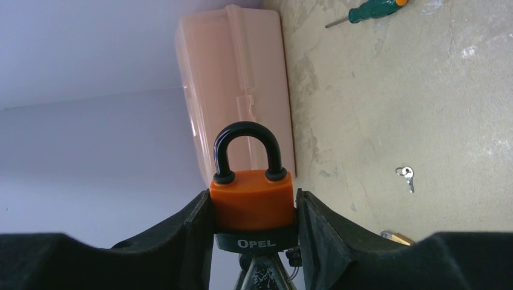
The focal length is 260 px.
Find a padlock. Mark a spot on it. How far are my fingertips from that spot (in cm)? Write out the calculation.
Where the fingertips would meet: pixel (257, 195), depth ~ 14.8 cm
Padlock: pixel (251, 194), depth ~ 12.8 cm
Forward = object depth - fingertip depth = 12.8 - 14.8 = -2.0 cm
Right of the fingertips ~ -0.3 cm
Down from the fingertips ~ -0.4 cm
Straight-line distance = sqrt(forward**2 + right**2 + down**2) = sqrt((-2.0)**2 + (-0.3)**2 + (-0.4)**2) = 2.1 cm
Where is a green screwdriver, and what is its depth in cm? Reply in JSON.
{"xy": [368, 11], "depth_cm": 32.1}
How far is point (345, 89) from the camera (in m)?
0.42
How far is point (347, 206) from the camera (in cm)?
49.1
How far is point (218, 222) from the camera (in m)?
0.13
